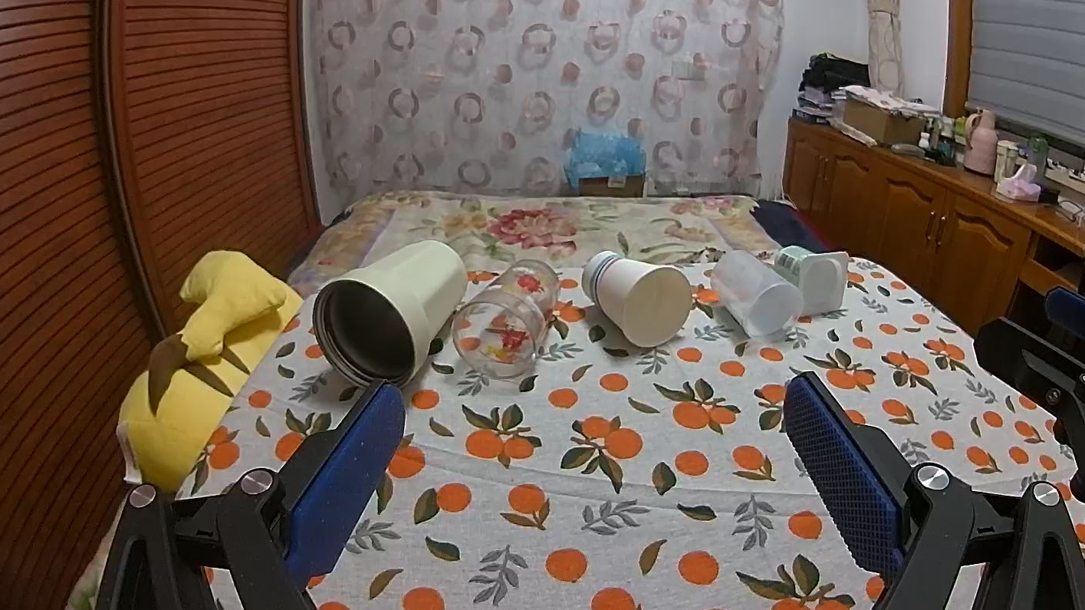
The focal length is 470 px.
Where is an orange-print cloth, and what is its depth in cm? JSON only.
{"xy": [597, 493], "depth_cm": 24.7}
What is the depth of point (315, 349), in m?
0.354
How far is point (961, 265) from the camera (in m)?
1.198
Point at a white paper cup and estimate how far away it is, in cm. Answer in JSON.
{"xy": [643, 298], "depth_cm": 36.9}
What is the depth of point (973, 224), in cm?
114.8
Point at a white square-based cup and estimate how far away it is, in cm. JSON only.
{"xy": [816, 272], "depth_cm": 42.4}
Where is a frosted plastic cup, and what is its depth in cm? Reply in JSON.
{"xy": [754, 294], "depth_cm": 37.8}
